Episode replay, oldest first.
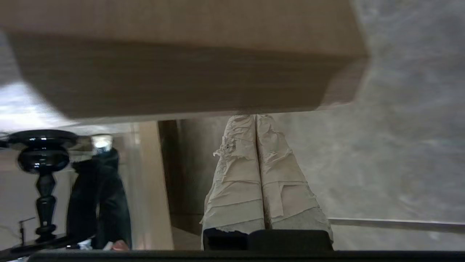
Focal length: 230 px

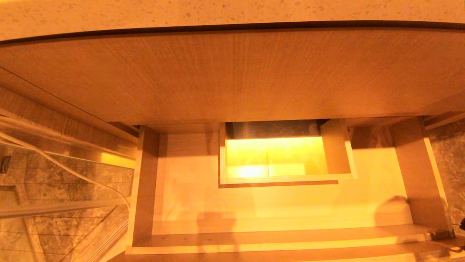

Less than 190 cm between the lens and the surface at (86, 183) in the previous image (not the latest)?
Yes
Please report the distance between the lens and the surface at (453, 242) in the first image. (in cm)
I'd estimate 12.4 cm.
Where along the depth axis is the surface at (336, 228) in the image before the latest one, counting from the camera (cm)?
About 19.2 cm.
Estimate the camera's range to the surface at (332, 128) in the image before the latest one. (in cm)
About 19.0 cm from the camera.
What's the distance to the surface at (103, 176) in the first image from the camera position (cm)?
Close to 106.9 cm.
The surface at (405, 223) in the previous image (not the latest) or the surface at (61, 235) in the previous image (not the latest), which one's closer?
The closer one is the surface at (405, 223) in the previous image (not the latest).
